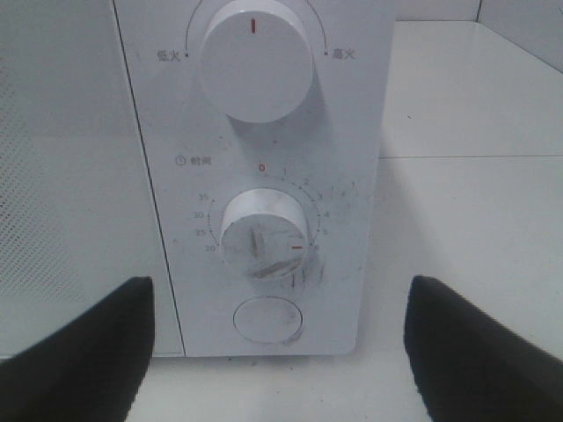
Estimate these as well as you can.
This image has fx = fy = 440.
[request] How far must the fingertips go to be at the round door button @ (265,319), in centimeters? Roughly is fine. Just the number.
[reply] 11
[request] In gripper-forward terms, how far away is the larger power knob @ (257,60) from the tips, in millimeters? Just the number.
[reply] 43
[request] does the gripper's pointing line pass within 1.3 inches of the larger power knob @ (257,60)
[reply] No
